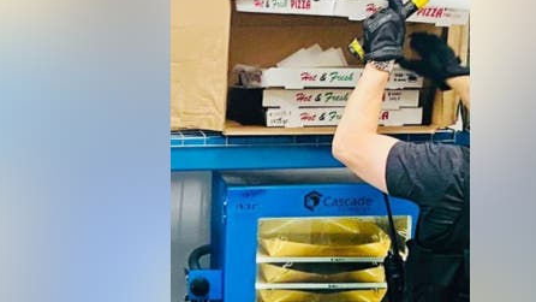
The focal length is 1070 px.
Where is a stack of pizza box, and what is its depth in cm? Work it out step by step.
Pixel: (327, 90)
Endpoints: (240, 81), (418, 98)
Apparent size = √((418 - 240)² + (98 - 81)²) = 179 px
Actual size ≈ 43.8 cm
Distance = focal length × actual size / apparent size = 1070 × 43.8 / 179 = 261.8 cm
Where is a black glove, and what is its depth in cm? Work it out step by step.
Pixel: (434, 59)
Endpoints: (411, 42), (464, 75)
Apparent size = √((464 - 411)² + (75 - 42)²) = 62 px
Actual size ≈ 15.4 cm
Distance = focal length × actual size / apparent size = 1070 × 15.4 / 62 = 265.8 cm
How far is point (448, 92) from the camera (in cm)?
267.0
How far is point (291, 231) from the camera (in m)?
2.735
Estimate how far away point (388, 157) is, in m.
2.522
